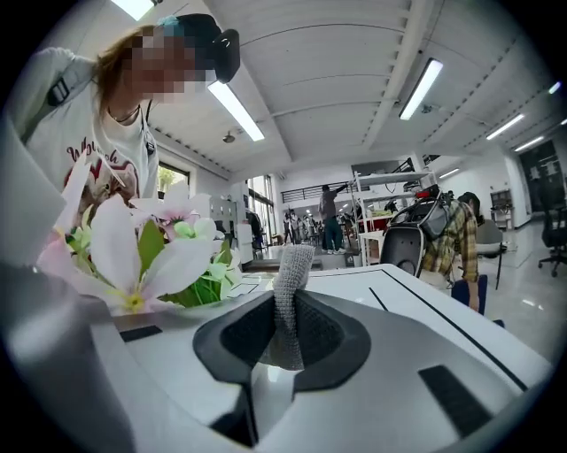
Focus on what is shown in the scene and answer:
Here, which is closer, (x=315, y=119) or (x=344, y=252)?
(x=315, y=119)

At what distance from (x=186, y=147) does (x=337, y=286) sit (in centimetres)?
344.1

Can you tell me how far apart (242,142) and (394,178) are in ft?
11.448

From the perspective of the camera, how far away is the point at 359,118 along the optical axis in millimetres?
1998

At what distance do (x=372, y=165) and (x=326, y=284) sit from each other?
20.028 feet

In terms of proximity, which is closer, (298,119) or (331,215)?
(298,119)

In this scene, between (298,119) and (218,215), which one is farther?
(218,215)

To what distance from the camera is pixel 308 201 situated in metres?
5.285

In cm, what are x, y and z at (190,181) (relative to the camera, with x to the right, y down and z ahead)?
(-220.8, -101.6, 264.8)

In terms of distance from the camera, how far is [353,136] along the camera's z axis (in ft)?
8.550

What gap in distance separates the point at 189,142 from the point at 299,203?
417.0cm

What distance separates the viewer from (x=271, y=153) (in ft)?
10.270

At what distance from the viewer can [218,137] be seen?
2.220m

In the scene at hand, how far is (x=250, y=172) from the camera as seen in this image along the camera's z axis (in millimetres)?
3676

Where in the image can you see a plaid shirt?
[462, 232]

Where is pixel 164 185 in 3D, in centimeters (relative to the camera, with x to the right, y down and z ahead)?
(-262.9, -86.8, 223.7)

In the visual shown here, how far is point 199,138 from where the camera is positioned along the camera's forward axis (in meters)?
2.087

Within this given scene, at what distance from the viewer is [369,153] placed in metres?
3.007
